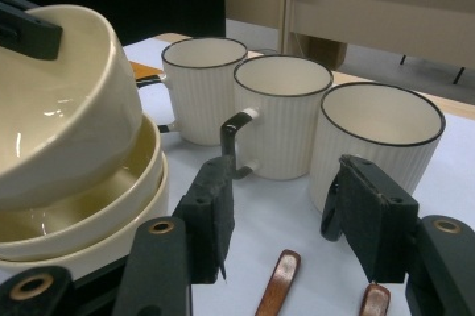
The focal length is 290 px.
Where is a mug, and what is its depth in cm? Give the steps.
Location: (281, 82)
Edge pixels: (260, 176), (288, 55)
Size in the image = sqrt((288 - 260)^2 + (176 - 55)^2) = 124 px
Real size: about 12.2 cm
Distance = focal length * real size / size in the image = 290 * 12.2 / 124 = 28.5 cm
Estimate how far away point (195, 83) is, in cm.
26.8
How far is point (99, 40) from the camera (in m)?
0.17
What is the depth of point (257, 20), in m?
1.83
